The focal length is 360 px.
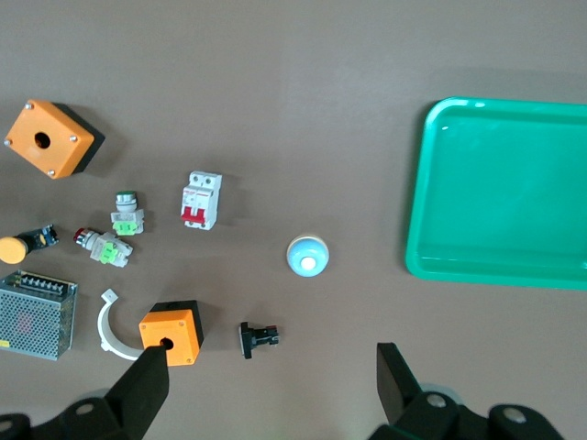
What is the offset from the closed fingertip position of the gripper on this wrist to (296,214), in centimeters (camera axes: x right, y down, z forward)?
(1.3, -7.1, 38.0)

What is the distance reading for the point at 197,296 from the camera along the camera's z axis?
0.585 meters

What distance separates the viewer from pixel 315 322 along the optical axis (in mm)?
592

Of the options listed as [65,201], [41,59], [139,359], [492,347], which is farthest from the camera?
[492,347]

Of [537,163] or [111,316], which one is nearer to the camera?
[537,163]

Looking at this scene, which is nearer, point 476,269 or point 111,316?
point 476,269

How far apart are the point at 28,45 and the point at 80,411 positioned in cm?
57.9

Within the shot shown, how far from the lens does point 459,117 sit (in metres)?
0.498

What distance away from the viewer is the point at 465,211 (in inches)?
21.03

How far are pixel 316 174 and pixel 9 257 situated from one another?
0.447 metres

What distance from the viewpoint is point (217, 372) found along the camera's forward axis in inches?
24.55

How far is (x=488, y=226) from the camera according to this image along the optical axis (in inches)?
21.25

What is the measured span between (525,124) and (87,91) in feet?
2.051

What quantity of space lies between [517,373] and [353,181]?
1.466ft

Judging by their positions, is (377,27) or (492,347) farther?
(492,347)

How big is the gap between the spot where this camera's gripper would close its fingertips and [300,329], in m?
0.450

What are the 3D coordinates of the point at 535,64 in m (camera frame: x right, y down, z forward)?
(0.327, -0.214, 0.479)

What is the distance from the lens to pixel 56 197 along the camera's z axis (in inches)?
21.50

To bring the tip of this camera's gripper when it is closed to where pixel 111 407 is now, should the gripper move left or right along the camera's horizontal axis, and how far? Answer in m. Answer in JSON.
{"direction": "left", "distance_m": 0.047}

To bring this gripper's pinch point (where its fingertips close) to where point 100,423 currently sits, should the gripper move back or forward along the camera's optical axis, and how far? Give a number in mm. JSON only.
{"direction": "back", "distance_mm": 68}

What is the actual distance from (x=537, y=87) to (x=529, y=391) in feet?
1.669

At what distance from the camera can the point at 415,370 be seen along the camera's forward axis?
0.613 metres

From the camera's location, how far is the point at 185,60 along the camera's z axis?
489 mm

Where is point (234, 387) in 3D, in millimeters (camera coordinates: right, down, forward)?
(-109, 297, 631)

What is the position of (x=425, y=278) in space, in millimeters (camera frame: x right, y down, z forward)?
(195, 86, 534)

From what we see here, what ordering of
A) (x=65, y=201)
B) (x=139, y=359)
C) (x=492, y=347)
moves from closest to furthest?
(x=139, y=359)
(x=65, y=201)
(x=492, y=347)

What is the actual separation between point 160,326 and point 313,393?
0.297 meters
